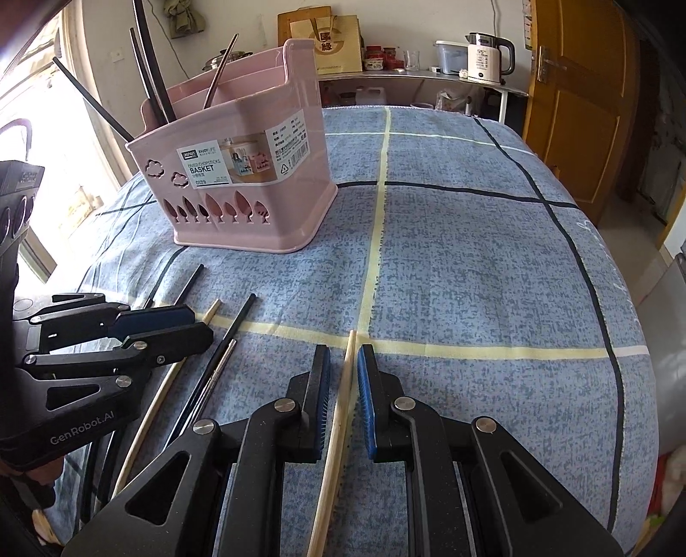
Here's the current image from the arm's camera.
Tell me the distance from the viewpoint to the spot at pixel x=228, y=336. Tell me briefly.
=> Maybe 142 millimeters.
Could you estimate how far the spot at pixel x=229, y=94 is from the camera? Tell me briefly.
=> Estimated at 137 millimeters.
Of the spot at pixel x=539, y=309 and the spot at pixel x=401, y=404, which is a longer way from the camera? Answer in a sentence.
=> I think the spot at pixel x=539, y=309.
What's the camera's distance to the spot at pixel x=168, y=318? Tell me briefly.
=> Maybe 137 millimeters.
Not the pixel distance, the real one: how far is the spot at pixel x=229, y=94 from the spot at pixel x=539, y=309? Tell me briefly.
=> About 249 millimeters.
